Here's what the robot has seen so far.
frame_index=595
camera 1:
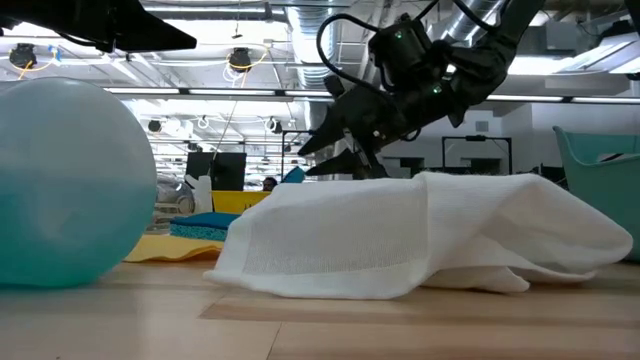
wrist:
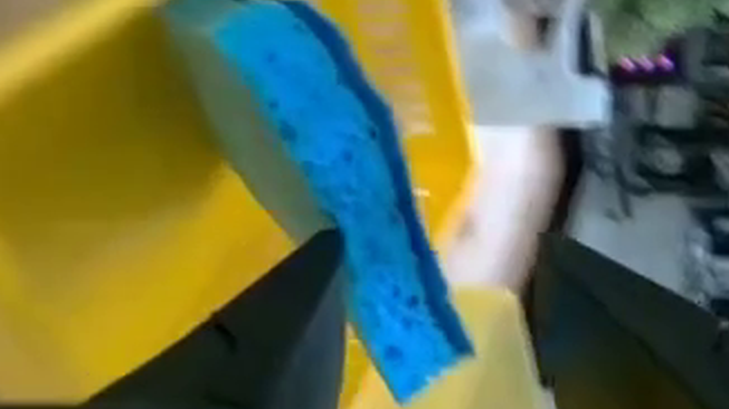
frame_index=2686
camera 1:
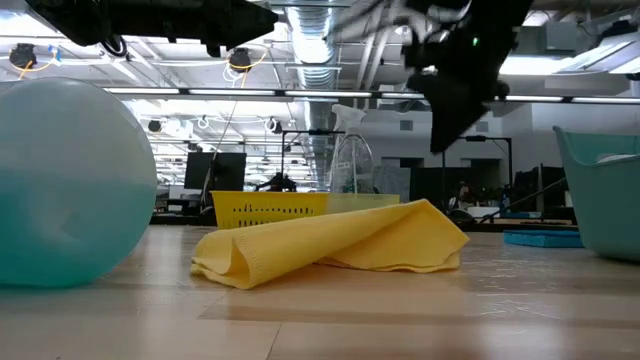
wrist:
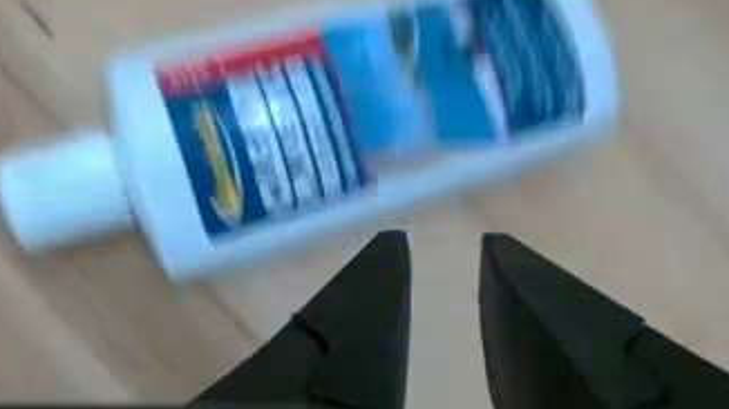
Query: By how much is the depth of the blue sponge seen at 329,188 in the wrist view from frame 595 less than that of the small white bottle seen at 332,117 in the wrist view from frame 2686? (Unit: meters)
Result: 0.081 m
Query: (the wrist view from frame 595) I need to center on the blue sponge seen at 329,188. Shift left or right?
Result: Left
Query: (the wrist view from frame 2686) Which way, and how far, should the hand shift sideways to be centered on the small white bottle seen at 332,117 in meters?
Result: 0.023 m left
